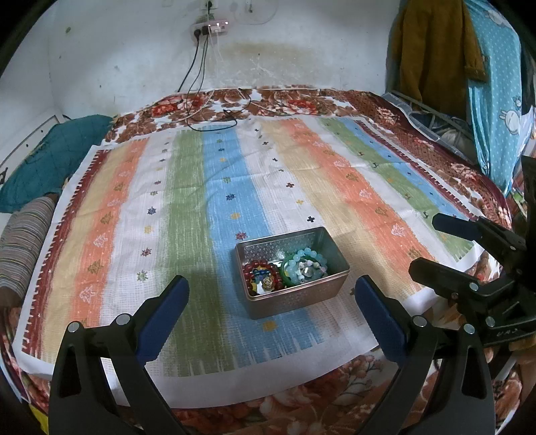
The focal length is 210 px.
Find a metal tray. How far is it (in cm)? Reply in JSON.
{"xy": [272, 248], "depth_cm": 32.1}
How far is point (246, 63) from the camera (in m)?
0.84
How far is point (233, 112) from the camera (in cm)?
82.4
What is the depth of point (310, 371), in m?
0.21
